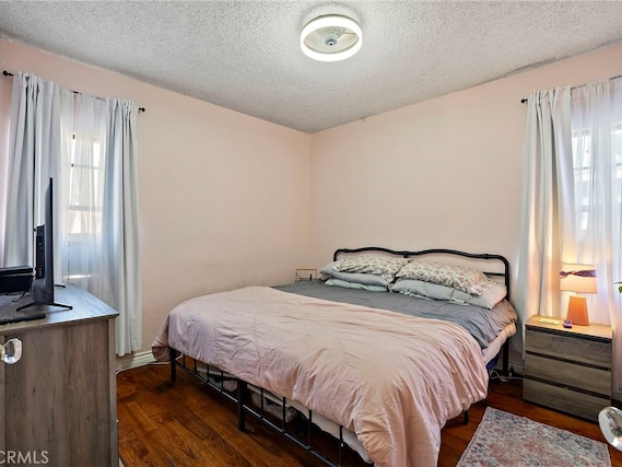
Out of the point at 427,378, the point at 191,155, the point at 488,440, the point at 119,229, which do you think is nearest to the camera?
the point at 427,378

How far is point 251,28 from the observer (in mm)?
2258

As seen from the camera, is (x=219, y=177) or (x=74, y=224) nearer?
(x=74, y=224)

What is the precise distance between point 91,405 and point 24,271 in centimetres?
118

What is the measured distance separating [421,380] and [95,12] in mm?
2922

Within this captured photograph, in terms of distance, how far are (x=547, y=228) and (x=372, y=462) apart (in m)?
2.42

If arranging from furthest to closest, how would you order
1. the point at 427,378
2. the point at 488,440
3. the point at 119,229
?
the point at 119,229
the point at 488,440
the point at 427,378

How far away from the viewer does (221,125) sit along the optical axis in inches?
147

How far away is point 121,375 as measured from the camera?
2835 millimetres

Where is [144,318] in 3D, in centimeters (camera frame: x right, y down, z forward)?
(-164, 84, 315)

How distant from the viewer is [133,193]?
2.96 metres

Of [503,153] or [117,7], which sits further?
[503,153]

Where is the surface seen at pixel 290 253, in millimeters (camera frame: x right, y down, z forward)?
(-298, 276, 4533)

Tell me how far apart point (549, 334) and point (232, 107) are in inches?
146

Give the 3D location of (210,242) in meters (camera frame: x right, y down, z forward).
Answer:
(-1.15, 0.10, 3.65)

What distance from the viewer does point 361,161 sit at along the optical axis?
4157 mm

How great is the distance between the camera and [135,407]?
7.73 ft

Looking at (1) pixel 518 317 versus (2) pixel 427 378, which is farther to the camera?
(1) pixel 518 317

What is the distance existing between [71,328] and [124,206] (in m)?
1.71

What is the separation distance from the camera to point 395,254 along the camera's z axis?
380 cm

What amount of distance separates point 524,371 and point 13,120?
171 inches

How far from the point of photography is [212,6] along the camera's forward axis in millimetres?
2031

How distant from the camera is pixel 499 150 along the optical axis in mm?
3117
